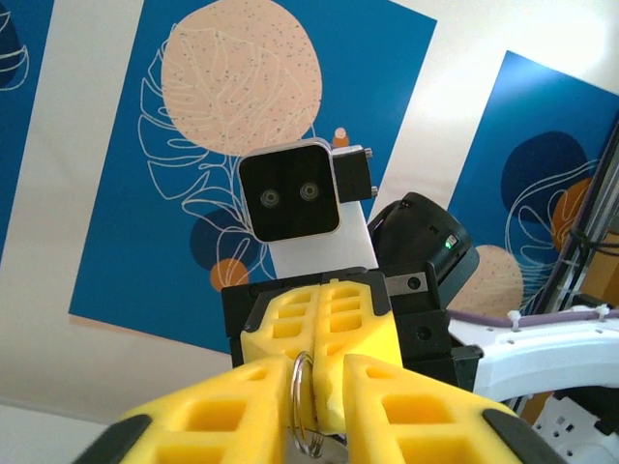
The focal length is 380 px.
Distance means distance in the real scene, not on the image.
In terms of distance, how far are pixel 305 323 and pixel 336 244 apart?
6.8 centimetres

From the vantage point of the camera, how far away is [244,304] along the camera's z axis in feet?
0.577

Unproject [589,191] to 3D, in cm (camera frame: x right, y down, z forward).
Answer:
(48.1, -6.8, 64.8)

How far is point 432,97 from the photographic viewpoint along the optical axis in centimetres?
59.9

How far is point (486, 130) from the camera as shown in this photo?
0.618 m

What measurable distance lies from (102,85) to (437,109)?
20.05 inches

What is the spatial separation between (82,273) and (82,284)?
0.019 metres

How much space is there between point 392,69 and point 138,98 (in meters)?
0.384

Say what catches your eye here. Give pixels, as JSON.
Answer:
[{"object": "keyring", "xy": [305, 391]}]

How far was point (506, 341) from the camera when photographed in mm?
297

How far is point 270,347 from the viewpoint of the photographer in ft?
0.370

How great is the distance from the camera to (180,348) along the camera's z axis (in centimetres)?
63.4

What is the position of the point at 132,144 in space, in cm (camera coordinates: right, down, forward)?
(-26.6, -13.0, 56.7)

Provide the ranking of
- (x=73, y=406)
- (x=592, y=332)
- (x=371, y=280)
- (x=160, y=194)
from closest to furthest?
(x=371, y=280), (x=592, y=332), (x=160, y=194), (x=73, y=406)

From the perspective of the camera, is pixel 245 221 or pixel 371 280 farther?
pixel 245 221

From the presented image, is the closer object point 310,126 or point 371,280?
point 371,280

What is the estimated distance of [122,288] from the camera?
606mm

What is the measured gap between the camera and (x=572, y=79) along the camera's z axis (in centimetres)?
61.6
